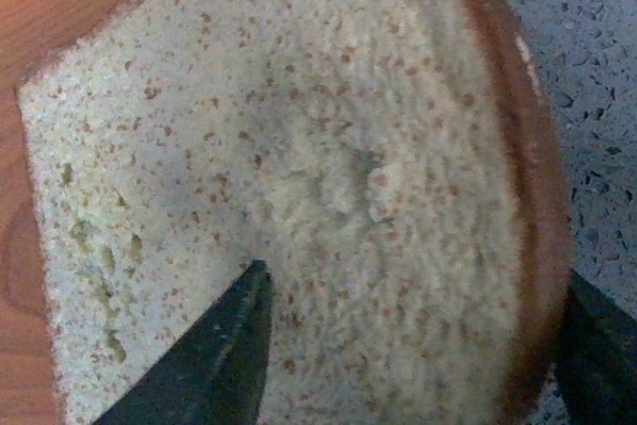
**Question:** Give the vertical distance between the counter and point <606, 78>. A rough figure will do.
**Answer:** Its height is 0 centimeters.

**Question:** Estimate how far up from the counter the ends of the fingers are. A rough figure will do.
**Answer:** I'd estimate 3 centimeters.

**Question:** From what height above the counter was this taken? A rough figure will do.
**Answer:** It's 12 centimeters up.

